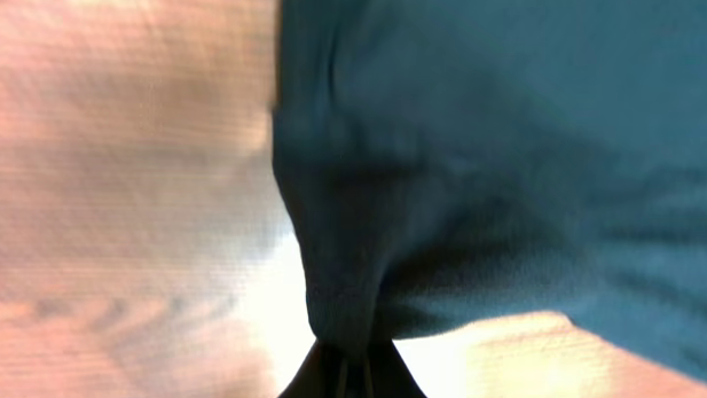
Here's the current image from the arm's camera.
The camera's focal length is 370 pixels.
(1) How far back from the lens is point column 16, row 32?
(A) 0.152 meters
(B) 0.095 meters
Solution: (A)
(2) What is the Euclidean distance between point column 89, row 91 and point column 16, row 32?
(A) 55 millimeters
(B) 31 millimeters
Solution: (B)
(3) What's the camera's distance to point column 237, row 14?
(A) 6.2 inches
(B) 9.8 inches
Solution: (A)
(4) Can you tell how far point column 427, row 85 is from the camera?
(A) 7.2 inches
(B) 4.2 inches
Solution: (A)
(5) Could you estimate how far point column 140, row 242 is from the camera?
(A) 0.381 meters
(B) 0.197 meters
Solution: (B)
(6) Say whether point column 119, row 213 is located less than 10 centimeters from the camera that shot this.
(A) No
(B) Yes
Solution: (A)
